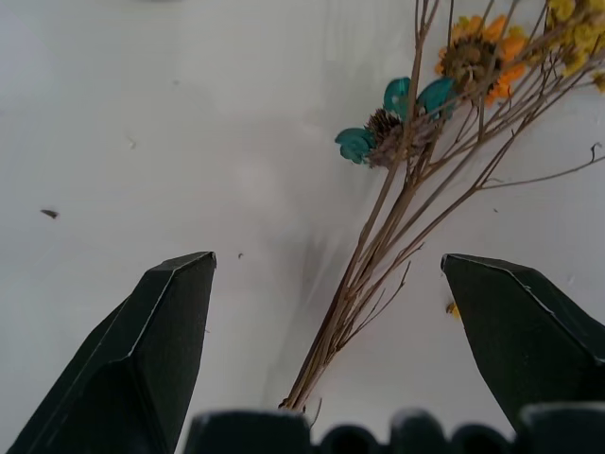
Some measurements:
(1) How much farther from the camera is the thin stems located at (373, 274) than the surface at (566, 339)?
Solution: By about 97 millimeters.
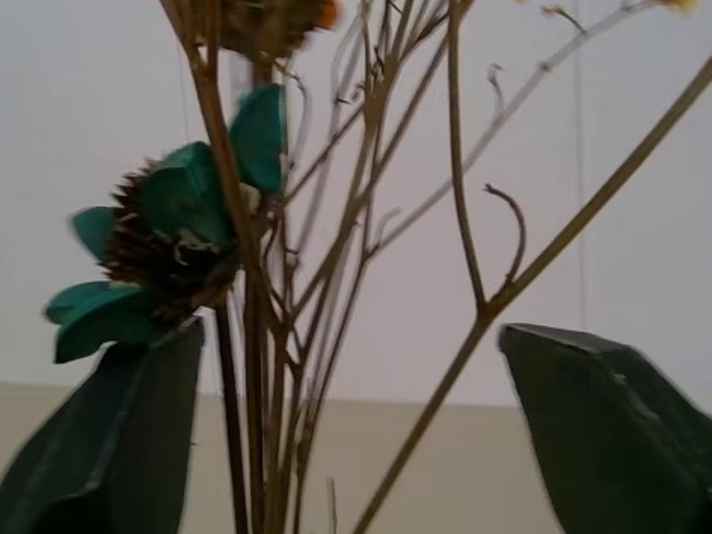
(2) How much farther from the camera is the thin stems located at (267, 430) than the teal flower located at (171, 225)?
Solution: By about 57 millimeters.
